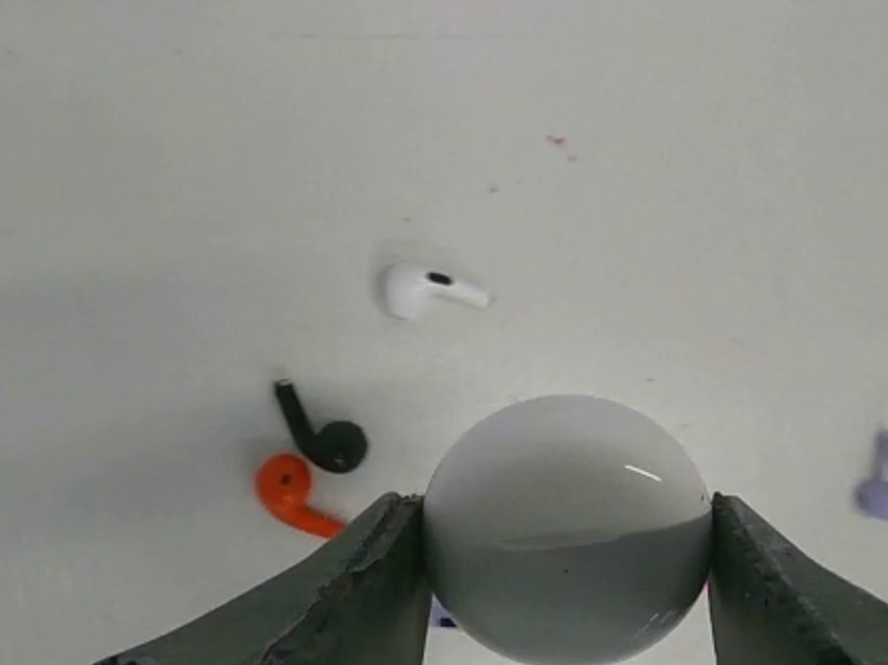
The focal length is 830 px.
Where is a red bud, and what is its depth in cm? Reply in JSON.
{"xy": [289, 494], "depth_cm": 23.1}
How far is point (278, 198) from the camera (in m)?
0.241
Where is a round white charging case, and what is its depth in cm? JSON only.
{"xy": [569, 481], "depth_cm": 13.2}
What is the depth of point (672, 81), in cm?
28.4
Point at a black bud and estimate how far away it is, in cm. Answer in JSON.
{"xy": [329, 441], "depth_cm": 23.7}
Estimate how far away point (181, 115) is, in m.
0.232
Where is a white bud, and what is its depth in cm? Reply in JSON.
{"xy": [431, 289], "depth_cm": 24.9}
